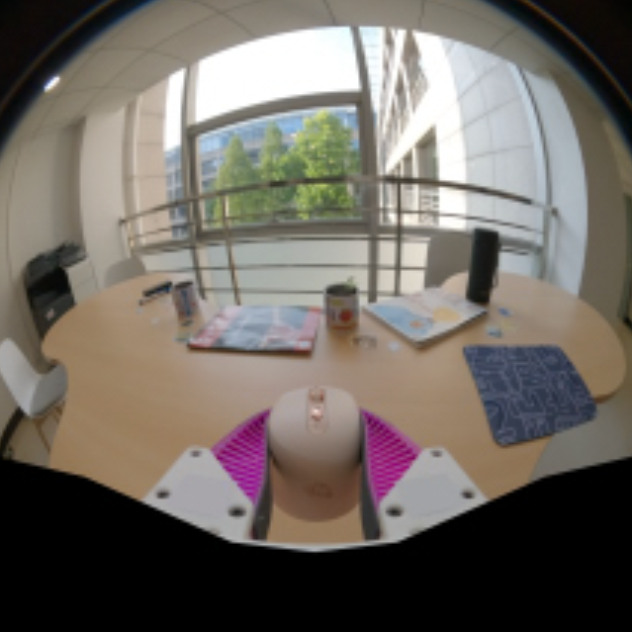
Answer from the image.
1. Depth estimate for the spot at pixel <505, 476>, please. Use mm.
The camera is 203 millimetres from the spot at pixel <505, 476>.
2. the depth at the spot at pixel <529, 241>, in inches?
60.4 inches or so.
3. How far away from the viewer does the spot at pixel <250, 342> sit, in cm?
It's 52.6 centimetres away.
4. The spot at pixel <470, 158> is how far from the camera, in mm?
The spot at pixel <470, 158> sits about 2646 millimetres away.
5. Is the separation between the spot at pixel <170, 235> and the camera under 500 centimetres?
yes
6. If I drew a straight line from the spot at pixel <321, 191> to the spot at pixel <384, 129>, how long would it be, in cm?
Around 71.8 centimetres.
